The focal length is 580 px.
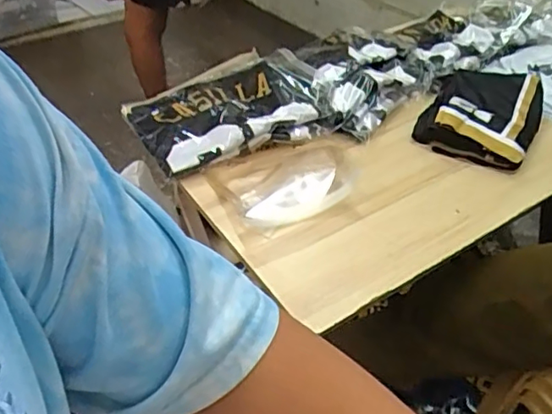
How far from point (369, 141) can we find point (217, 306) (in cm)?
78.3

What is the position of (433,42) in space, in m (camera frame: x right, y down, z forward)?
(0.342, -0.357, 1.252)

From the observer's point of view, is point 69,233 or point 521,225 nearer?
point 69,233

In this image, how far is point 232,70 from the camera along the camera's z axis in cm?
112.2

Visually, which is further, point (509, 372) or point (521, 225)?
point (521, 225)

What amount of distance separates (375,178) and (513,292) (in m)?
0.277

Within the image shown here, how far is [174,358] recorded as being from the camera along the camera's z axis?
28.9 centimetres

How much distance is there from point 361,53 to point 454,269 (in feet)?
1.527

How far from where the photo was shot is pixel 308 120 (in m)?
1.029

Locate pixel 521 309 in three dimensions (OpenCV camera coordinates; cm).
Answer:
(36.4, 15.2, 85.5)

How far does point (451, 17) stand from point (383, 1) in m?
1.175

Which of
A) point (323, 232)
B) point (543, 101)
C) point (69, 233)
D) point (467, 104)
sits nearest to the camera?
point (69, 233)

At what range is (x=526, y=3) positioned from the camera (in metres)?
1.206

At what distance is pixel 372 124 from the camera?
106.7 cm

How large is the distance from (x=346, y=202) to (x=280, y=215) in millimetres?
109

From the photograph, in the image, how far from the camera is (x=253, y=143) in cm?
99.1

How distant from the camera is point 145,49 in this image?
2.024 m

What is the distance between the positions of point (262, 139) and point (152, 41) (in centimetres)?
118.6

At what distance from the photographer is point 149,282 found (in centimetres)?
28.2

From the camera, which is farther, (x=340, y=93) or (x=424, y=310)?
(x=340, y=93)

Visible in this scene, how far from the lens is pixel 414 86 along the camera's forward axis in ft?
3.765

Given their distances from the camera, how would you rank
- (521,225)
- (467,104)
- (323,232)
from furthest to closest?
(521,225), (467,104), (323,232)

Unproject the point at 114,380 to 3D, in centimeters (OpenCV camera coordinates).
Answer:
(-8.2, 8.8, 29.1)
